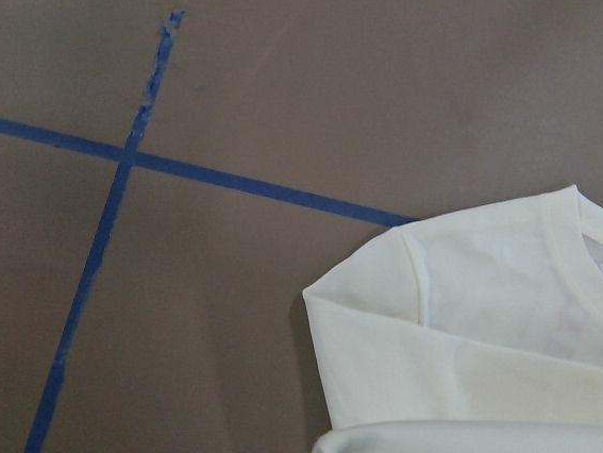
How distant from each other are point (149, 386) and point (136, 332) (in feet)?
0.112

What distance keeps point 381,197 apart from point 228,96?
5.07 inches

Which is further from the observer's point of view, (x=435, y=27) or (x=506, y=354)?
(x=435, y=27)

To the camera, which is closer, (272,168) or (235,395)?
(235,395)

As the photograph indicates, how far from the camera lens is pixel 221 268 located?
1.055 feet

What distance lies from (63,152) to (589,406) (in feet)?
1.251

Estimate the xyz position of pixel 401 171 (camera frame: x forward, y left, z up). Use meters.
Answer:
(0.346, -0.070, 0.038)

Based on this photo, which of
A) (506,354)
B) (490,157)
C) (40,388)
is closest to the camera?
(40,388)

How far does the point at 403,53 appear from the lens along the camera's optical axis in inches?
14.44

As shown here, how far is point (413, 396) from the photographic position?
30.9 cm

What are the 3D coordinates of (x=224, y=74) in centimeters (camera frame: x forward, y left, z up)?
(35.2, 5.5, 10.8)

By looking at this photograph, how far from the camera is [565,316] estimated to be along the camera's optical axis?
32.9cm

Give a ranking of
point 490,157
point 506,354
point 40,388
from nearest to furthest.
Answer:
point 40,388 < point 506,354 < point 490,157

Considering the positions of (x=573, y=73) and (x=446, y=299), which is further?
(x=573, y=73)

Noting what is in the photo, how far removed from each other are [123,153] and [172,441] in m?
0.188

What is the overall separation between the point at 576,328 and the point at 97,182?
33.2 centimetres

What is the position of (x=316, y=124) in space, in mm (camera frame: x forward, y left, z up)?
(349, -10, 72)

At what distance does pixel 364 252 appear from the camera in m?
0.329

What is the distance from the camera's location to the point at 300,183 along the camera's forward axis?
1.111ft

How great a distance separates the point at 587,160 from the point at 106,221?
33.9cm

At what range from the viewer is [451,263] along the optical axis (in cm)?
33.1

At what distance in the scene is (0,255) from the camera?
31.3cm

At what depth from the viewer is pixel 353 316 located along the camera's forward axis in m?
0.318
